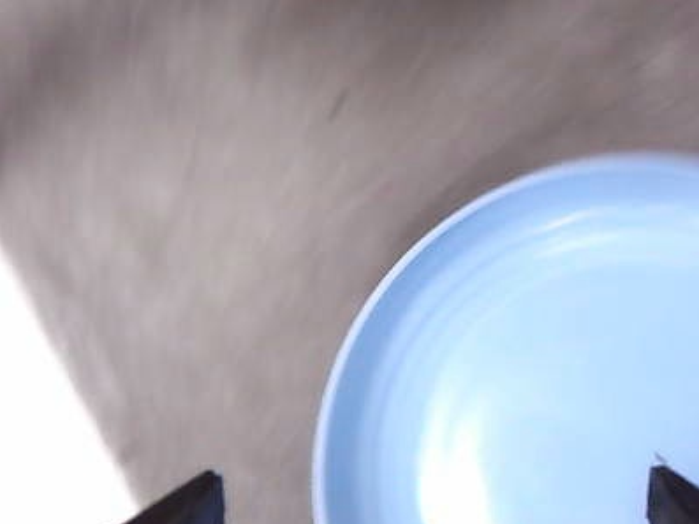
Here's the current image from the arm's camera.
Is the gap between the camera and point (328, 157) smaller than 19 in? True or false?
True.
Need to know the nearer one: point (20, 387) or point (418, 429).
point (418, 429)
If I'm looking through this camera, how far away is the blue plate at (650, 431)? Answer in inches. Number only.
10.0
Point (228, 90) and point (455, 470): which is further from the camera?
point (228, 90)
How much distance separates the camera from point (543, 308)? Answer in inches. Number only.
10.7
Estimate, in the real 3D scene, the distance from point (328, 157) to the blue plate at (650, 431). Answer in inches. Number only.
6.4
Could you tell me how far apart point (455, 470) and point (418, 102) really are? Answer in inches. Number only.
5.7
